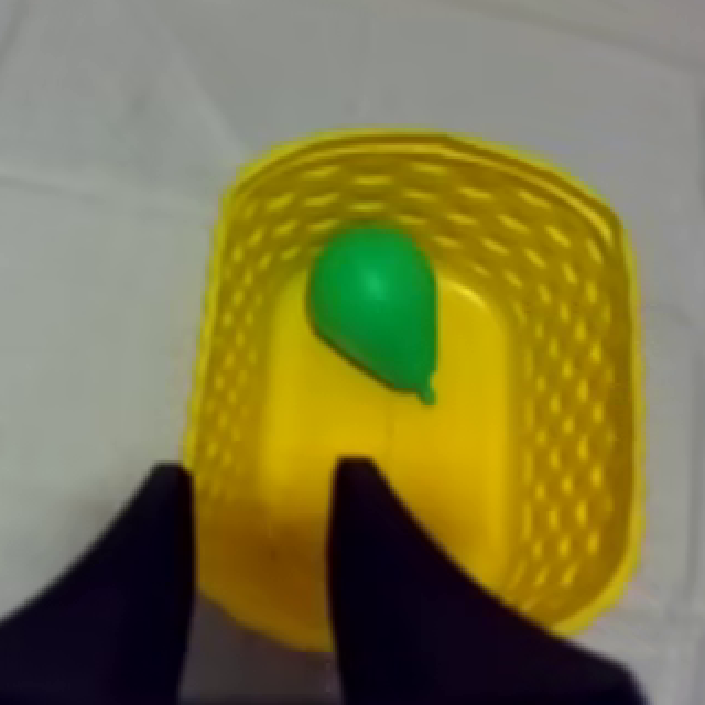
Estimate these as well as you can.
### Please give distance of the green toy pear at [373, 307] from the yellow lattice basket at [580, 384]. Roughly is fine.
approximately 10 cm

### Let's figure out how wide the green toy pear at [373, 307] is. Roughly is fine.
approximately 6 cm

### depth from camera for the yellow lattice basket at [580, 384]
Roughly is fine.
approximately 37 cm

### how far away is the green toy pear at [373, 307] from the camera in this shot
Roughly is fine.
approximately 39 cm

